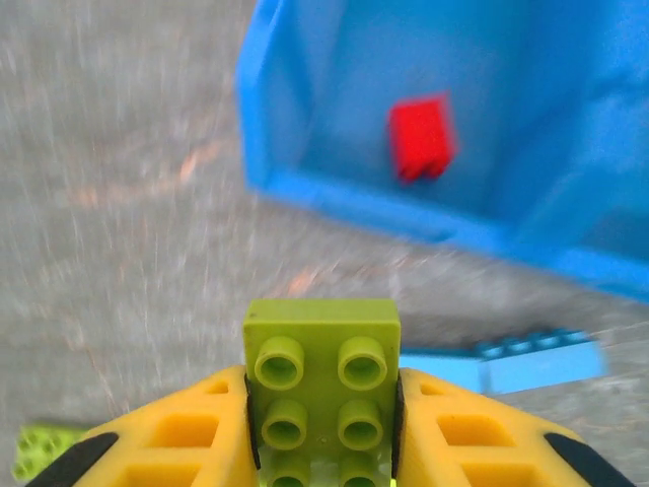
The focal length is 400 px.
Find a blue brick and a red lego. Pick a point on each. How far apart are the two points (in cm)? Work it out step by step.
Blue brick: pixel (537, 360), depth ≈ 21.9 cm
Red lego: pixel (422, 134), depth ≈ 23.4 cm
Gap across the image ≈ 14.4 cm
Depth gap = 23.4 - 21.9 = 1.5 cm
Straight-line distance = sqrt(gap across the image^2 + depth gap^2) = sqrt(14.4^2 + 1.5^2) = 14.5 cm
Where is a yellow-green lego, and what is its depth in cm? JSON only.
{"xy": [320, 355], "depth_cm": 8.0}
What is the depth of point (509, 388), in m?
0.22
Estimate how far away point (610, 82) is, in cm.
15.2
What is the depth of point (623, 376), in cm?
24.5
